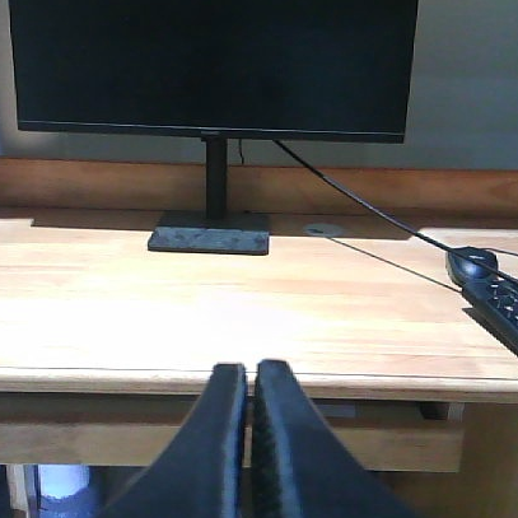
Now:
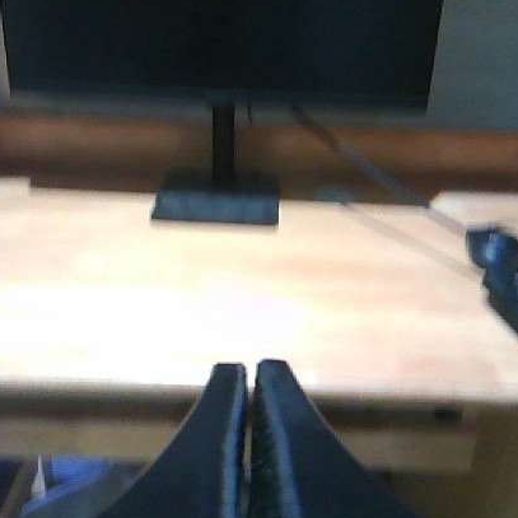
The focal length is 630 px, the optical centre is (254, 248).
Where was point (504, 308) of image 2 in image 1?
[483, 313]
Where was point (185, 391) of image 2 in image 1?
[183, 385]
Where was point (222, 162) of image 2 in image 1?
[214, 199]
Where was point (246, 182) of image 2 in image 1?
[237, 219]
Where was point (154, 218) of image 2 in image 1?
[151, 248]
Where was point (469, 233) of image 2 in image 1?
[449, 251]
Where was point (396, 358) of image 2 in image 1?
[382, 356]
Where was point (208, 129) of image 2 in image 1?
[201, 171]
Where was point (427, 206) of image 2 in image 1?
[409, 235]
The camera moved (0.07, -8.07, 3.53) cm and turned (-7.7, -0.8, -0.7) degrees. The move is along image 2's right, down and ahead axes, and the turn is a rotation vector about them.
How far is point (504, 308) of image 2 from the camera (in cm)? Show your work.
Same point in image 1: (483, 313)
Lens distortion: small
Corrected for the turn = (483, 313) rotated by (7.7, 0.8, 0.7) degrees = (492, 231)
Shift in y = 231 - 308 = -77 px
Pixels from centre = 231 - 248 = -17 px
Depth = (focal length * move down - pixels from centre * move ahead) / shift = (630 * (-8.07) - (-17) * 3.53) / (-77) = (-5084.1 - (-60.01)) / (-77) = -5024.09 / (-77) = 65.2 cm
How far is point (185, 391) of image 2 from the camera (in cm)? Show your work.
Same point in image 1: (183, 385)
Lens distortion: small
Corrected for the turn = (183, 385) rotated by (7.7, 0.8, 0.7) degrees = (192, 297)
Shift in y = 297 - 391 = -94 px
Pixels from centre = 297 - 248 = 49 px
Depth = (focal length * move down - pixels from centre * move ahead) / shift = (630 * (-8.07) - 49 * 3.53) / (-94) = (-5084.1 - 172.97) / (-94) = -5257.07 / (-94) = 55.9 cm
